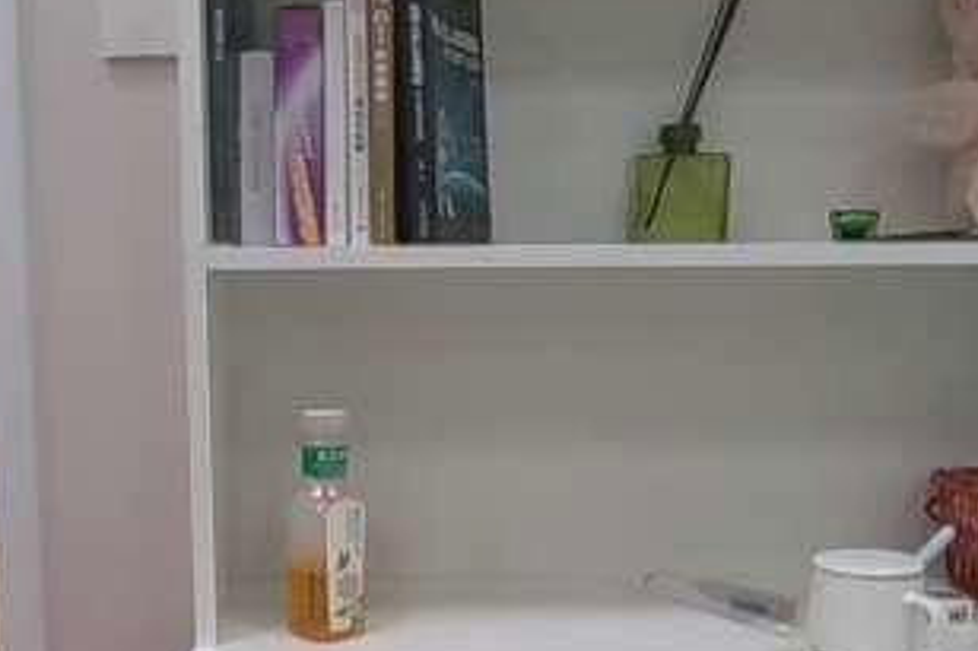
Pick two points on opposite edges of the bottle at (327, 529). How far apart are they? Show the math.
Real size ≈ 20.4 cm
Edges: (327, 411), (327, 639)
Size in pixels = 639 - 411 = 228 px
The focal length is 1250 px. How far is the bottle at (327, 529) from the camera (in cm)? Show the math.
Distance = focal length * real size / size in pixels = 1250 * 20.4 / 228 = 111.8 cm
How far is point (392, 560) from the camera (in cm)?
132.7
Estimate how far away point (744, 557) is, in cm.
131.9
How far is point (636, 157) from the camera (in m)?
1.210
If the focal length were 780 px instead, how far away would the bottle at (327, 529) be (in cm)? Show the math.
Distance = focal length * real size / size in pixels = 780 * 20.4 / 228 = 69.8 cm
